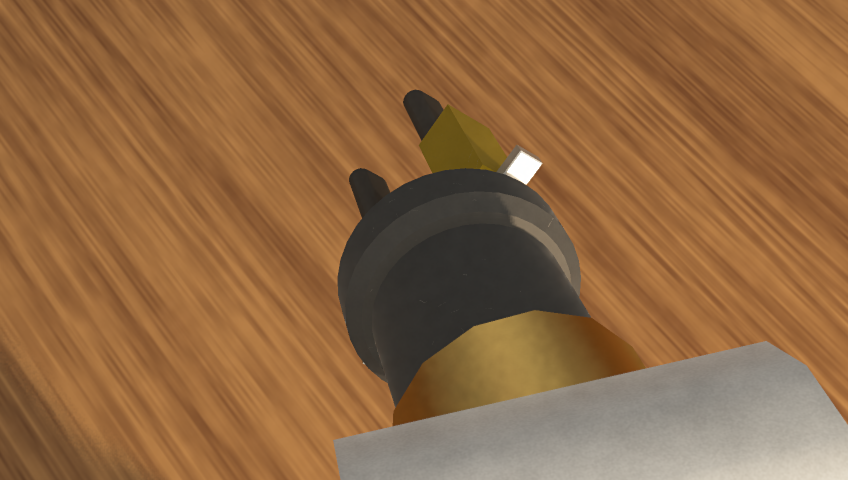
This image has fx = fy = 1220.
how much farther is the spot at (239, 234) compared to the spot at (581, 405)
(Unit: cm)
51.0 cm

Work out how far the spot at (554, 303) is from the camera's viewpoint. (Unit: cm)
36.4 cm

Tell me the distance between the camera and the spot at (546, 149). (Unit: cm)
83.0 cm

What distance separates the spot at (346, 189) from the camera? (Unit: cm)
81.7 cm

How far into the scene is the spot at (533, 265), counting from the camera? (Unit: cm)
38.4 cm

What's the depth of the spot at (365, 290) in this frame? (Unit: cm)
40.9 cm

